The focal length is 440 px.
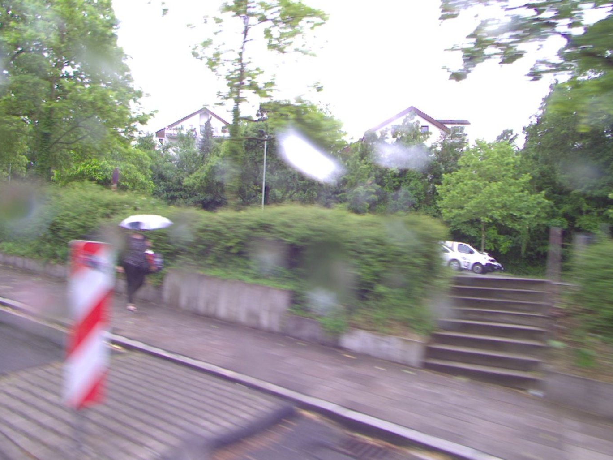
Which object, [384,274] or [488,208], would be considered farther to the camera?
[488,208]

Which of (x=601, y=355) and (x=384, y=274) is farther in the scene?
(x=384, y=274)

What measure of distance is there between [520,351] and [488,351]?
403 mm

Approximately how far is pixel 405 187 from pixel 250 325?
46.3 metres

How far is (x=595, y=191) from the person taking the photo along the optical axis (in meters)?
42.0

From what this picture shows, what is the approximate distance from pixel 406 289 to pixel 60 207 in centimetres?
941

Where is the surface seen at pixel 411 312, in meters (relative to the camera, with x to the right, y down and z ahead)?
(1.65, 1.26, 6.98)

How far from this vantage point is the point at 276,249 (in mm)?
8020

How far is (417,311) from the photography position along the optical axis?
23.4ft

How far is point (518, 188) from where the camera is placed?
39.0 m

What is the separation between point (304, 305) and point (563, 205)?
45.1m

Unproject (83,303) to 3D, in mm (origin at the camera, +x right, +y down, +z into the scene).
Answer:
(-4282, 1354, 8231)

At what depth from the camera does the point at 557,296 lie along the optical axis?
7.18 m

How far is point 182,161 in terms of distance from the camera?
62.0 meters

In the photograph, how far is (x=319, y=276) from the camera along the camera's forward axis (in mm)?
7678

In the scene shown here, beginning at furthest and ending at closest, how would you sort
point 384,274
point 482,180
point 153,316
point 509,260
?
point 509,260 > point 482,180 > point 153,316 > point 384,274

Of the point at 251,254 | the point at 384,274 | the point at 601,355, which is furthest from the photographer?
the point at 251,254

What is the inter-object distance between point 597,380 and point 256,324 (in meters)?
4.85

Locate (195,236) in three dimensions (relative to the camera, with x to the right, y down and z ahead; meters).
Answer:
(-2.37, 0.13, 9.28)

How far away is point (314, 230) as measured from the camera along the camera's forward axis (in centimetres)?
791

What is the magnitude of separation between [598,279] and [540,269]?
43.5 metres

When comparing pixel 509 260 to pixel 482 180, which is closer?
pixel 482 180

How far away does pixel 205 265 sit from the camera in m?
8.74
